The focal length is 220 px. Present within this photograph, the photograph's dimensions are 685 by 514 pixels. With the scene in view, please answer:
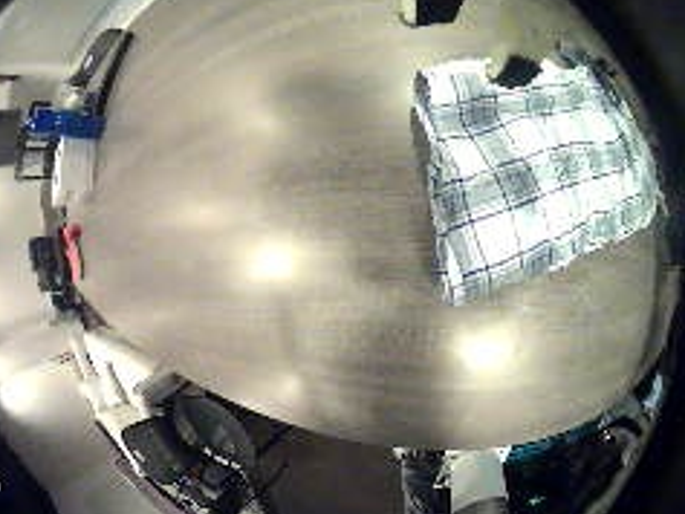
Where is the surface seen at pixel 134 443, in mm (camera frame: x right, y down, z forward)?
(-950, 904, 477)

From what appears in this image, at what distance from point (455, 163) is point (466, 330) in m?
0.14

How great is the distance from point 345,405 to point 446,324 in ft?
0.48

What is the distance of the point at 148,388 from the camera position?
748 mm

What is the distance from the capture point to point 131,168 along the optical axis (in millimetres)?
273

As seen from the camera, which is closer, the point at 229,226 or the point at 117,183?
the point at 229,226

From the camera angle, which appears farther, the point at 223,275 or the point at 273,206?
the point at 223,275

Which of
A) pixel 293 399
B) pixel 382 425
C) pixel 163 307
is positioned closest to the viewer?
pixel 382 425

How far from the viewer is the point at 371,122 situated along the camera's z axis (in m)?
0.19

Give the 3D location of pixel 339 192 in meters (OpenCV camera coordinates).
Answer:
(-0.001, -0.061, 0.200)

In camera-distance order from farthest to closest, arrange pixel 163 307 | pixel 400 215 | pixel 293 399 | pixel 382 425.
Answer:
pixel 163 307, pixel 293 399, pixel 382 425, pixel 400 215

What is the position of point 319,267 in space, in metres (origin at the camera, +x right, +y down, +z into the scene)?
(-0.022, 0.010, 0.211)

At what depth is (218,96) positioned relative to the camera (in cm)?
21.7

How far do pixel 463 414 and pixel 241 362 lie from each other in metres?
0.28

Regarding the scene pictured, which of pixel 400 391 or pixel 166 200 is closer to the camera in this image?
pixel 400 391

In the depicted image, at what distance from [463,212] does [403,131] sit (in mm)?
91

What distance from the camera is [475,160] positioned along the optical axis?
15.0 cm

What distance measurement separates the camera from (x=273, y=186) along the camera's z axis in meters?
0.21

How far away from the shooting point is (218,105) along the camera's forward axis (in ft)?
0.72

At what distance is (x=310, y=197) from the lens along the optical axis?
0.676 feet

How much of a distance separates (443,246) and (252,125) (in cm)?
22.9

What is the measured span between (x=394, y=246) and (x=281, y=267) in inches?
4.50

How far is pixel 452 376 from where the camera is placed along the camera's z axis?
0.19 m
